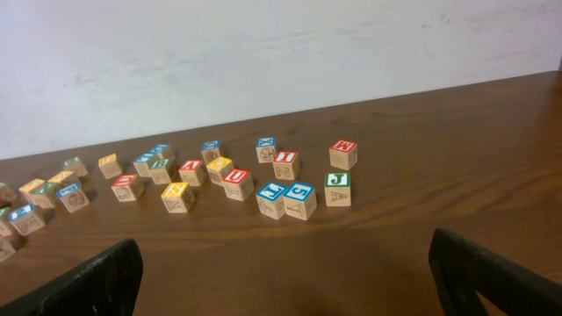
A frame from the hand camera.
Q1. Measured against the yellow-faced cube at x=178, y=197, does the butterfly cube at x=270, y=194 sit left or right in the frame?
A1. right

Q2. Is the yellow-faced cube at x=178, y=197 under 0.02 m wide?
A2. no

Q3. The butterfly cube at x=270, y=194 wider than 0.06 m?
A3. no

